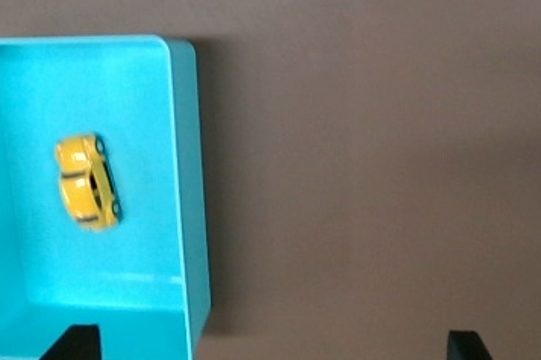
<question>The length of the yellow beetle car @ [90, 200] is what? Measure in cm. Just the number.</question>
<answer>10.2</answer>
